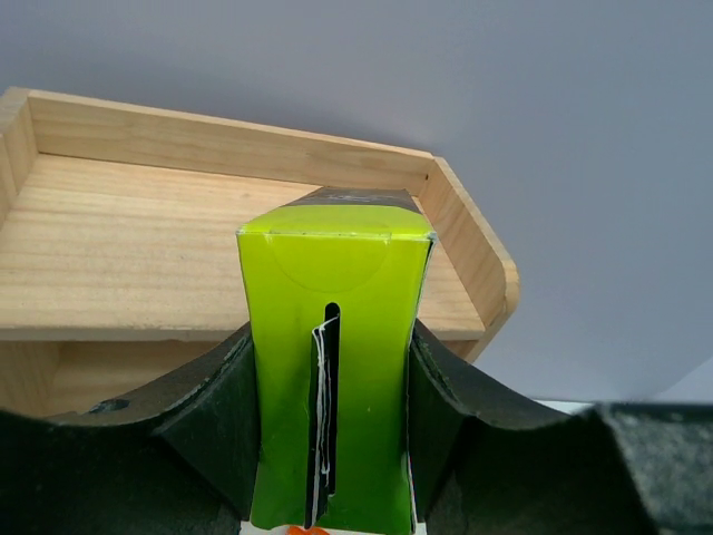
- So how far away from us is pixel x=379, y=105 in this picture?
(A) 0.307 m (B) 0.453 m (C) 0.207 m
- (B)
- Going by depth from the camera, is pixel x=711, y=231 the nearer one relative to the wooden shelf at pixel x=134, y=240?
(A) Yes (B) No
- (B)
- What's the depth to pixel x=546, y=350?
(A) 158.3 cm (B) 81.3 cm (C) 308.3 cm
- (B)
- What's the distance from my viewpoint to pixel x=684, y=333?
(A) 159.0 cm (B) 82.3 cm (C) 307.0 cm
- (B)
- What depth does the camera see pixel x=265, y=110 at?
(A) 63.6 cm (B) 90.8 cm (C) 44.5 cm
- (C)
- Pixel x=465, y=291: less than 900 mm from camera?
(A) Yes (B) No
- (A)
